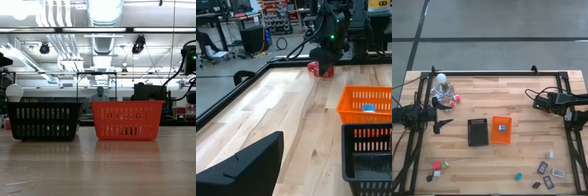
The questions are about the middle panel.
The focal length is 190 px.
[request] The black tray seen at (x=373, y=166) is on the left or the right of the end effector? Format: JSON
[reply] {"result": "right"}
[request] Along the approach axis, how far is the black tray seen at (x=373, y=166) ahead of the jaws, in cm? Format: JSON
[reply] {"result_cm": 15.2}
